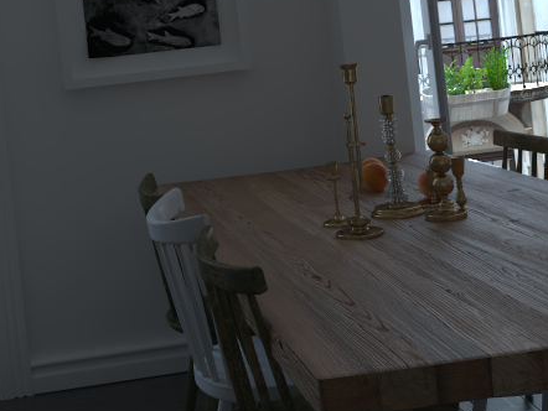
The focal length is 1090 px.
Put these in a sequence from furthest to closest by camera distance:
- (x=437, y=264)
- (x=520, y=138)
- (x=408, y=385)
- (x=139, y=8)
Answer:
(x=139, y=8) > (x=520, y=138) > (x=437, y=264) > (x=408, y=385)

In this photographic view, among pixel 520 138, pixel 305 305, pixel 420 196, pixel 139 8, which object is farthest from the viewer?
pixel 139 8

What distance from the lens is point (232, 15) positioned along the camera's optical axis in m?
3.98

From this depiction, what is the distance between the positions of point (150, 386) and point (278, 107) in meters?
1.10

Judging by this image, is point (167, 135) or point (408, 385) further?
point (167, 135)

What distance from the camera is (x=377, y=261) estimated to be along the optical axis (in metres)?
2.39

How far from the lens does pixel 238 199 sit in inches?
132

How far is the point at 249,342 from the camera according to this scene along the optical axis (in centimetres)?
205

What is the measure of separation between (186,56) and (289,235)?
1419 millimetres

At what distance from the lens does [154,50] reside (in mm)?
3936

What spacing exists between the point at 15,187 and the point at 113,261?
45 centimetres

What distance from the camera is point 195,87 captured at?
399 centimetres

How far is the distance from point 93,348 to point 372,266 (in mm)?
1947

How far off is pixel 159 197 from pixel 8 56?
4.04ft

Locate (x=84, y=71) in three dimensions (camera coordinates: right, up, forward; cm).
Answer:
(-68, 48, 389)

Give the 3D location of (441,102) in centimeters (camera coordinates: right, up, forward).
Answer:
(62, 39, 410)

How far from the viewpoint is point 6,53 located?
3.82 metres

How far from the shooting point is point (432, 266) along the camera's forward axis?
230cm

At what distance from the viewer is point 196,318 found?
2.53 m

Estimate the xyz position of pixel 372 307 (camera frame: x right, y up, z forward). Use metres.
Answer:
(0.17, -0.18, 2.03)

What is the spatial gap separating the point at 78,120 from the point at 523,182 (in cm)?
161

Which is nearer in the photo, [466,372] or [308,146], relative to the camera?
[466,372]
